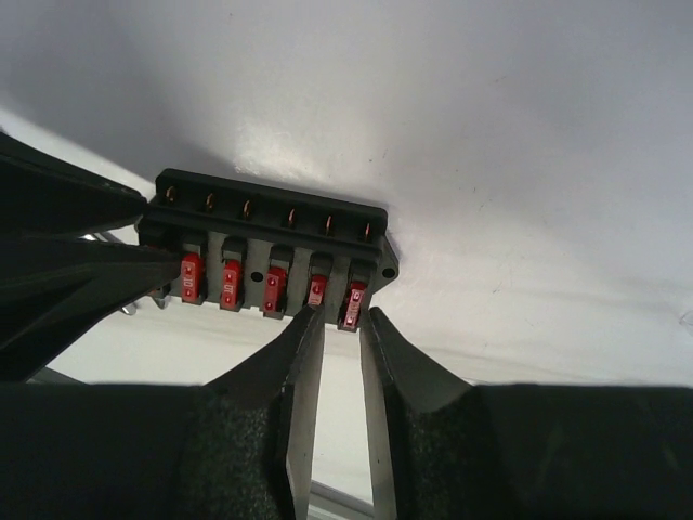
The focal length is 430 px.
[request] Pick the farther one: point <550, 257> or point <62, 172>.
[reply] Point <550, 257>.
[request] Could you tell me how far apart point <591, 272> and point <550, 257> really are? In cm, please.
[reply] 2.1 centimetres.
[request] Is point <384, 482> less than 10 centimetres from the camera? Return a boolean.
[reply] True
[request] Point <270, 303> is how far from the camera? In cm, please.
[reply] 16.6 centimetres.
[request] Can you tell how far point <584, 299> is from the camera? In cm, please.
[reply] 19.3 centimetres.
